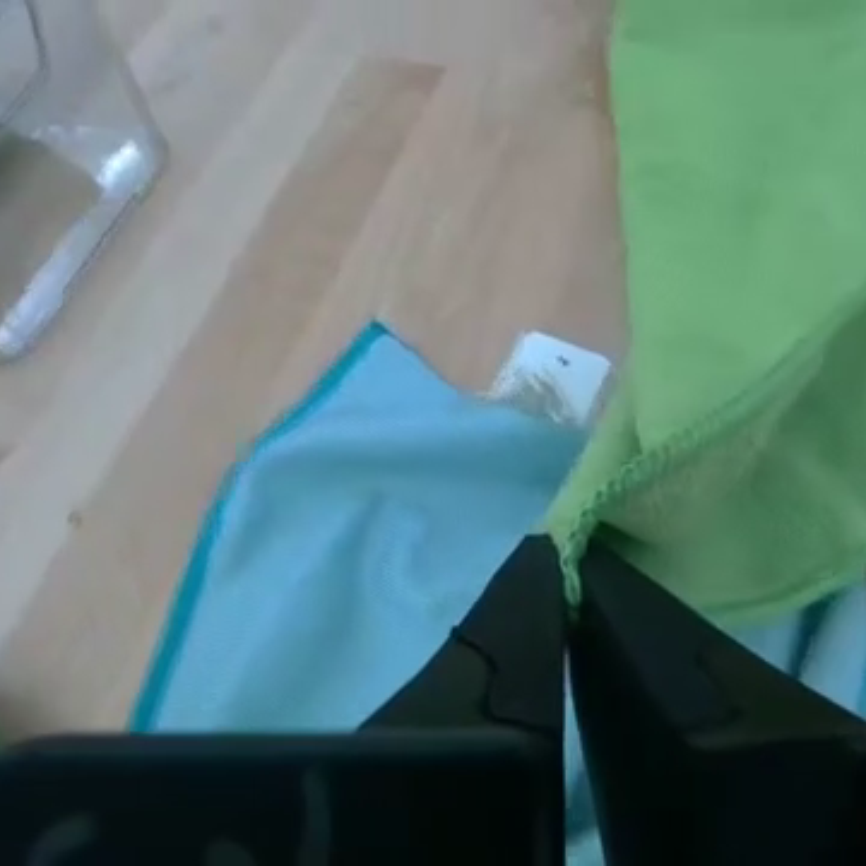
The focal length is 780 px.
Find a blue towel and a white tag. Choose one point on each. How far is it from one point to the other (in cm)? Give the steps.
Blue towel: at (386, 494), depth ≈ 25.0 cm
White tag: at (552, 374), depth ≈ 27.6 cm
Difference in the image plane ≈ 6.8 cm
Depth difference = 27.6 - 25.0 = 2.6 cm
Straight-line distance = √(difference in the image plane² + depth difference²) = √(6.8² + 2.6²) = 7.3 cm
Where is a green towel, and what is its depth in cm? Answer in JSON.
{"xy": [847, 251], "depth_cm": 24.6}
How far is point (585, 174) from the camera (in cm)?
32.2
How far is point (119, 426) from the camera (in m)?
0.300
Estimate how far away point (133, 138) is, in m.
0.381
